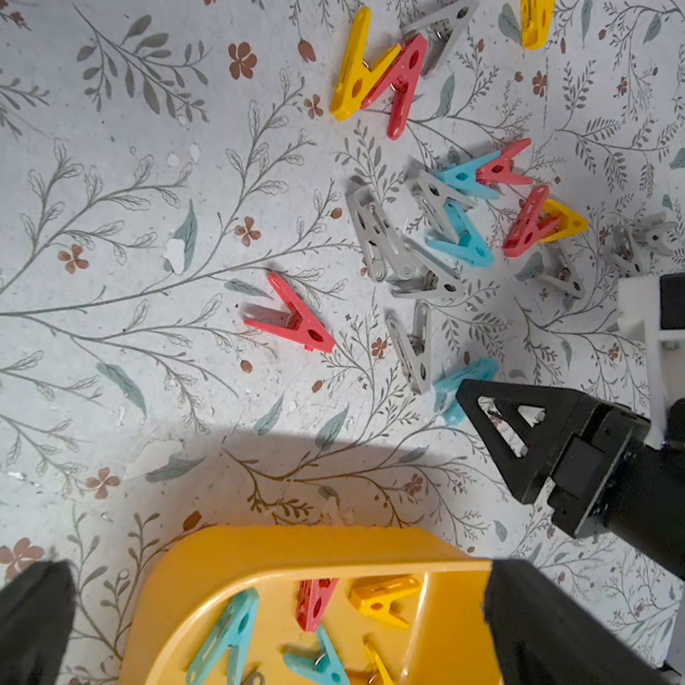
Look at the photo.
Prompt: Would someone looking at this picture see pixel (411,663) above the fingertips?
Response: No.

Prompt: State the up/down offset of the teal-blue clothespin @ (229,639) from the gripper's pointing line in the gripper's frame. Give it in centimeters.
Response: Down 17.1 cm.

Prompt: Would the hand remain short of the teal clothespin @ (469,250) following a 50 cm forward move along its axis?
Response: No.

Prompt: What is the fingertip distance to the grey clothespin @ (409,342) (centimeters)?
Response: 22.1 cm.

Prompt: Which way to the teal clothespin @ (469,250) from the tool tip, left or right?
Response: Right.

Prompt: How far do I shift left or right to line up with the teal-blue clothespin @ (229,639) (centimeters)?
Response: Left 3.4 cm.

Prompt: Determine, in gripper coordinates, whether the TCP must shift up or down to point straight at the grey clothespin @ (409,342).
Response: Down.

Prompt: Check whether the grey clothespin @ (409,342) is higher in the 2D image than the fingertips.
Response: Yes.

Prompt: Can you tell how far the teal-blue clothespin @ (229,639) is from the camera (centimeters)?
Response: 25.3 cm.

